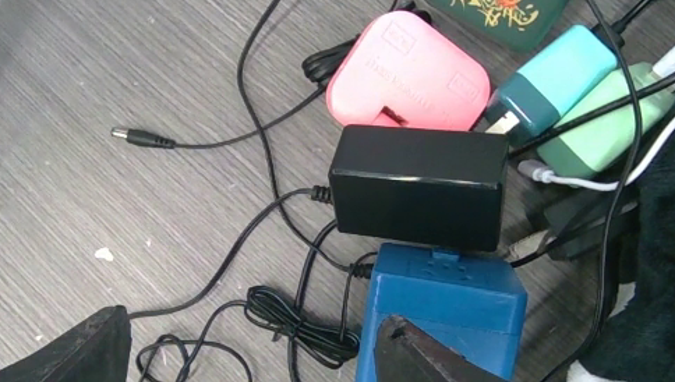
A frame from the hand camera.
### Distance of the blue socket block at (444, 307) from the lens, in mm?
235

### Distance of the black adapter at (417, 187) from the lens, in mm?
248

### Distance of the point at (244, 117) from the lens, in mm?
320

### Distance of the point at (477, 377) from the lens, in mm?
102

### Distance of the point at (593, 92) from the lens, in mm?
263

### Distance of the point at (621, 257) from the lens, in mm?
274

